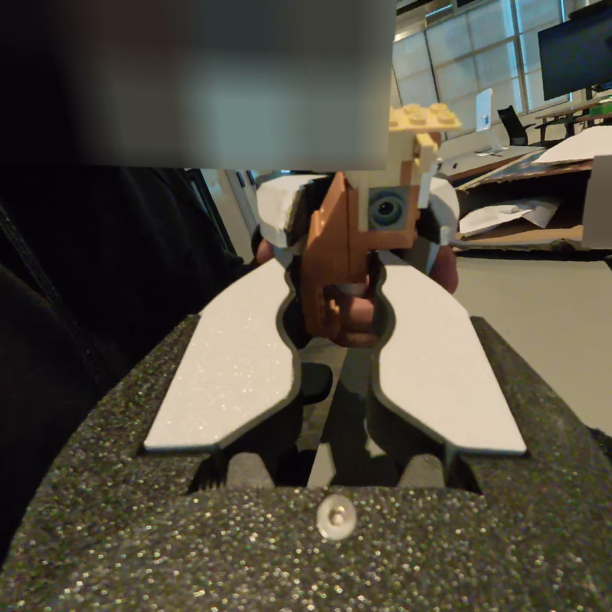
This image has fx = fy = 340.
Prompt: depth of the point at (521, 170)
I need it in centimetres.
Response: The point at (521, 170) sits about 48.5 cm away.

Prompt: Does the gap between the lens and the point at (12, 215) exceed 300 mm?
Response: No.

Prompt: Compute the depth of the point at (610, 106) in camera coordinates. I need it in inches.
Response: It's about 105.2 in away.

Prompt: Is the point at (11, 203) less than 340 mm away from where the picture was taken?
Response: Yes.

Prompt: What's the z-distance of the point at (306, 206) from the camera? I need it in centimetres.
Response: It's roughly 12.6 cm from the lens.

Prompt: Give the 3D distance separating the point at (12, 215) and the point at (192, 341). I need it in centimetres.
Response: About 17.4 cm apart.

